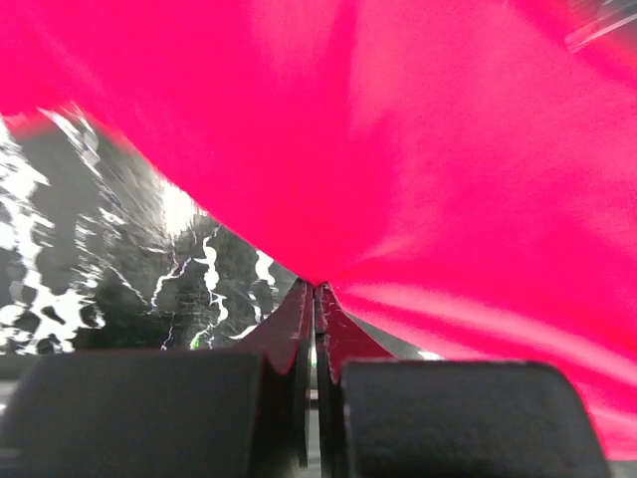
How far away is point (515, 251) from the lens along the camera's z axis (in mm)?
246

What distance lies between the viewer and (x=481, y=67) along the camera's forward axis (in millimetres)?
212

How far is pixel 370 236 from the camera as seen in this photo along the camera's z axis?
24.1 cm

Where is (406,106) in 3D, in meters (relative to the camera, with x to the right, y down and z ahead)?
(0.048, -0.076, 0.215)

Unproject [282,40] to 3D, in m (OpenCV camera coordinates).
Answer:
(-0.019, -0.104, 0.197)

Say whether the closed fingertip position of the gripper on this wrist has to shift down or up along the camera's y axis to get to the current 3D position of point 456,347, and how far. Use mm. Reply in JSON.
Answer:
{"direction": "down", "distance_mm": 54}

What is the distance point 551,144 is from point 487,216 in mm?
56

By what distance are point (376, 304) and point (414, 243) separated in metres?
0.047

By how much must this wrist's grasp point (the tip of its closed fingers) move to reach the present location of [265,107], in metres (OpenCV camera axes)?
(-0.027, -0.092, 0.058)

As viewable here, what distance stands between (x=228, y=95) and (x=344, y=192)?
0.083 meters

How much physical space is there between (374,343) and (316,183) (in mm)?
148

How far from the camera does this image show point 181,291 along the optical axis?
248mm

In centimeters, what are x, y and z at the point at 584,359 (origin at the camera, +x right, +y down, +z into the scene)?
(18.9, 8.4, 27.4)

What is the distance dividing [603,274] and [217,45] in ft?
0.900

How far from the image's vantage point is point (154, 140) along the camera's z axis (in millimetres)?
214

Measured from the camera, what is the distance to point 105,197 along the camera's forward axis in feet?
0.723

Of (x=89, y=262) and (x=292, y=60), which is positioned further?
(x=89, y=262)

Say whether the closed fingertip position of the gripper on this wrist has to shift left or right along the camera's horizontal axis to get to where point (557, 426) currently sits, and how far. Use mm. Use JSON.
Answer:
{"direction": "right", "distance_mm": 21}

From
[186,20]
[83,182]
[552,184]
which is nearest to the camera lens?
[186,20]

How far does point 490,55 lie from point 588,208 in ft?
0.382

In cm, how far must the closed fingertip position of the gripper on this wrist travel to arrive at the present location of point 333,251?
9.7

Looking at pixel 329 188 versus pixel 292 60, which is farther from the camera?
pixel 329 188

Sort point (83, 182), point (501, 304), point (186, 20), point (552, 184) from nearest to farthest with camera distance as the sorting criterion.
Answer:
point (186, 20) < point (83, 182) < point (552, 184) < point (501, 304)

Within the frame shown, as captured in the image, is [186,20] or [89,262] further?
[89,262]

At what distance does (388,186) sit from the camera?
0.228m

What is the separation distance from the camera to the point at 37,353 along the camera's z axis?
0.251 meters

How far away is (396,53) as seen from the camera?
0.205 m
